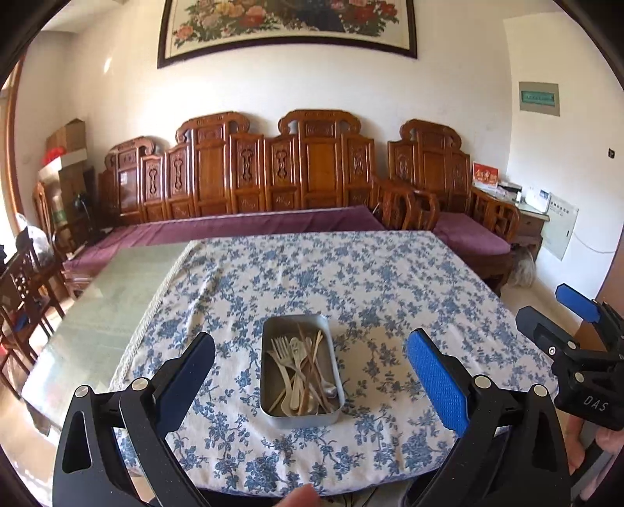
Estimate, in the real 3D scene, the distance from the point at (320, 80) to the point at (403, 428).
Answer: 1711 mm
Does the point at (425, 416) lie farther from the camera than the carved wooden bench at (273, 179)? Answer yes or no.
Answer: no
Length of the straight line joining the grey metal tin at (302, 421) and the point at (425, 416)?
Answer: 205 mm
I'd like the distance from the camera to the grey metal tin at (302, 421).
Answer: 289 mm
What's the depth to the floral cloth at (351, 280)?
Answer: 645 mm
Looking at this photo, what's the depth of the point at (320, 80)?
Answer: 1208 mm
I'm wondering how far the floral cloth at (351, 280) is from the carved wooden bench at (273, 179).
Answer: 1029 mm
